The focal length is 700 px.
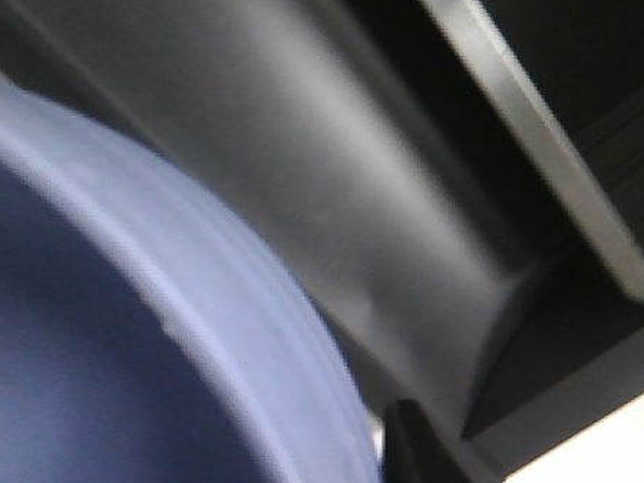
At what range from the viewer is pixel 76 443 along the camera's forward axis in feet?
0.508

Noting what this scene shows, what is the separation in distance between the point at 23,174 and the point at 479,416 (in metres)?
0.298

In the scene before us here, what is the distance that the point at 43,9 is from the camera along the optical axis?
27.2 centimetres

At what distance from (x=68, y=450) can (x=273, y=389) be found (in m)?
0.097

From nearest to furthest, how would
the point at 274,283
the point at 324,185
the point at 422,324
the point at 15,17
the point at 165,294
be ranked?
the point at 165,294 < the point at 274,283 < the point at 15,17 < the point at 324,185 < the point at 422,324

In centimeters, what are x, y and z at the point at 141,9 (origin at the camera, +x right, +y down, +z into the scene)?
(-7.0, -9.0, 28.4)

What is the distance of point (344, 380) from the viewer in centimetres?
10.1

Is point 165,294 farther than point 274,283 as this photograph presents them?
No

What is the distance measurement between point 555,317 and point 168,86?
21.3cm

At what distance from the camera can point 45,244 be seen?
0.455ft

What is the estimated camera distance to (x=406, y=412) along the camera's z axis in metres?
0.109

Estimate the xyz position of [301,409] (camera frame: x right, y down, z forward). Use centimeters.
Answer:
(-0.2, 1.9, 8.0)

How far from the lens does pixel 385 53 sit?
33.2cm

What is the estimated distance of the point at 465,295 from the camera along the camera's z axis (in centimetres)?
36.1

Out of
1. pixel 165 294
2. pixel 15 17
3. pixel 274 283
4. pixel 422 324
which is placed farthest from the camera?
pixel 422 324

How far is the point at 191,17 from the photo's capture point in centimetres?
29.1

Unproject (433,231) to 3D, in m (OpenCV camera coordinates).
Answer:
(0.057, -0.005, 0.355)

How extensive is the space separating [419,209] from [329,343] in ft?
0.830

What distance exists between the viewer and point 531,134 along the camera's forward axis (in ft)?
0.886

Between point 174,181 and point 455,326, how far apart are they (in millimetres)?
279

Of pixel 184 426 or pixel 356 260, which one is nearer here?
pixel 184 426

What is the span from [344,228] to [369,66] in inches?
3.01

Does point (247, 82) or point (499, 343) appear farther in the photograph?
point (499, 343)
